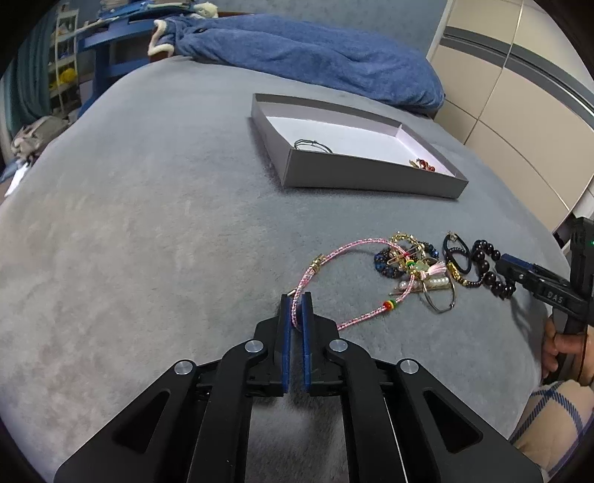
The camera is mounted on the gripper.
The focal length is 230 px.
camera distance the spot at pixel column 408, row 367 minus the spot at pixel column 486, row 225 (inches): -8
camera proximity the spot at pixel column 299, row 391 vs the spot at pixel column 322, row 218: spot at pixel column 299, row 391
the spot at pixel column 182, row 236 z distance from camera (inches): 5
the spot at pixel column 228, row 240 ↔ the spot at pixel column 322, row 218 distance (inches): 3
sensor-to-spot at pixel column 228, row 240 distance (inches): 6
